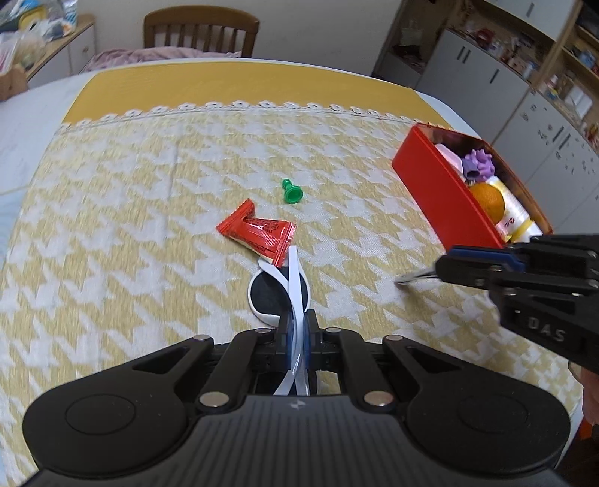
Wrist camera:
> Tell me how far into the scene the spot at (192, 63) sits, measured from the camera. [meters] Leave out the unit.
0.38
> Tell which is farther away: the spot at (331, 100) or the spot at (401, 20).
spot at (401, 20)
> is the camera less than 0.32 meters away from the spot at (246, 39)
No.
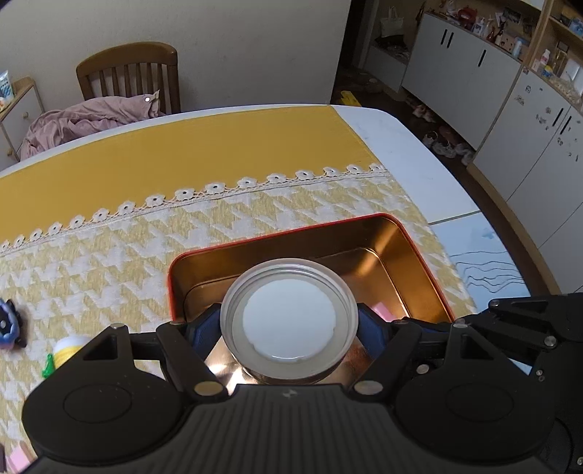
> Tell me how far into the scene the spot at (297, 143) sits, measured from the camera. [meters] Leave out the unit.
0.36
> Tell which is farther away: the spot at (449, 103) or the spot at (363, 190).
spot at (449, 103)
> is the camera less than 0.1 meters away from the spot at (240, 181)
No.
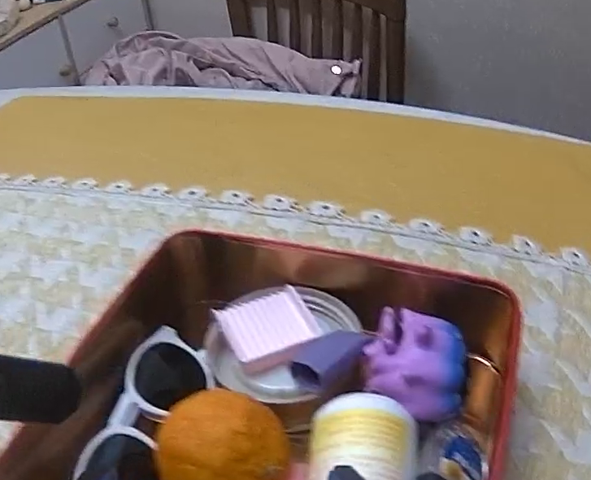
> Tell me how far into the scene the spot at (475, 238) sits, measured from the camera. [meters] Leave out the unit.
0.40
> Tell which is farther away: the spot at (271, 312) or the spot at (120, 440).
spot at (271, 312)
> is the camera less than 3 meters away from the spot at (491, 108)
Yes.
